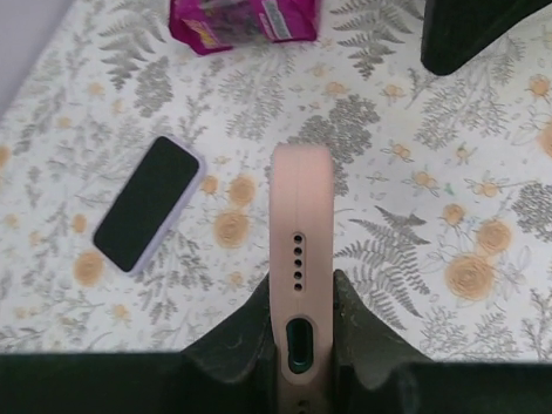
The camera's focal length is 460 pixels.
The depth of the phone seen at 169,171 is 49.3 centimeters.
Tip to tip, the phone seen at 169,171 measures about 14.9 centimeters.
